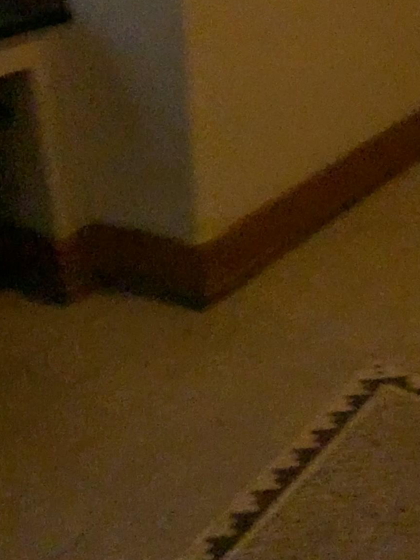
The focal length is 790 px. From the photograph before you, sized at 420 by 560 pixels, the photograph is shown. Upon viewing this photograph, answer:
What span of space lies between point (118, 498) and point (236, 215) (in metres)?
1.05

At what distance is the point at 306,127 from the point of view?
9.03ft

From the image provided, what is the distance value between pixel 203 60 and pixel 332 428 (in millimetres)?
1065

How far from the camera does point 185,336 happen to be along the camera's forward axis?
2.38 meters

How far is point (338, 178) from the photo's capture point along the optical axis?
300 centimetres

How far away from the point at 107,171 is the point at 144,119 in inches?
9.3

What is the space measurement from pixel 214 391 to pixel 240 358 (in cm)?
16

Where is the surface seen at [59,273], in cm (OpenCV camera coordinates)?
(-49, -2, 257)

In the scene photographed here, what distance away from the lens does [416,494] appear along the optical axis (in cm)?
179

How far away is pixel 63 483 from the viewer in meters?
1.89

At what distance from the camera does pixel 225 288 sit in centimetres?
255

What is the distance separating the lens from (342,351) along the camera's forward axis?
2.27 meters

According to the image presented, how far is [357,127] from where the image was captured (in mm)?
3045

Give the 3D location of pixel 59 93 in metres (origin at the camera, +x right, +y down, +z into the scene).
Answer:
(-0.46, -0.57, 2.36)

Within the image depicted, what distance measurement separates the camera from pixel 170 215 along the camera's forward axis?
242 cm

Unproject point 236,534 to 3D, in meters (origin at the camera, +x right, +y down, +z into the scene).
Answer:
(0.06, 0.54, 1.74)
